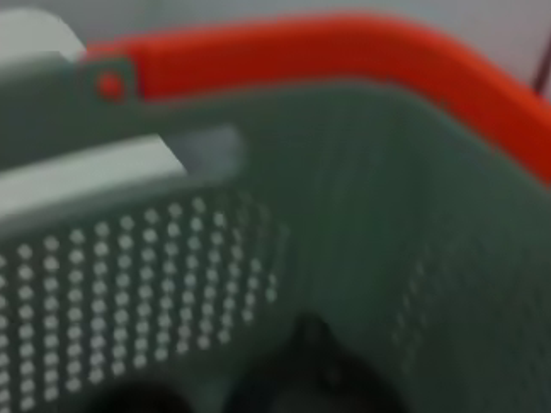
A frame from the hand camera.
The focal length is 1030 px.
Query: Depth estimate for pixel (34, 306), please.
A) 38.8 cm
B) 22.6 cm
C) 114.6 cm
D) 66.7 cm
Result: A) 38.8 cm
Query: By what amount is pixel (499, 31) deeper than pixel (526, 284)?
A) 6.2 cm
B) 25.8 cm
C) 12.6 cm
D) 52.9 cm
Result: A) 6.2 cm
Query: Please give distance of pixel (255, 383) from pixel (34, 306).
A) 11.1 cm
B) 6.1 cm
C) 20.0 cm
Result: A) 11.1 cm
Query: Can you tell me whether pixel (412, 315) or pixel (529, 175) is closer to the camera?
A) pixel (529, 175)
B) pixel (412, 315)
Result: A) pixel (529, 175)
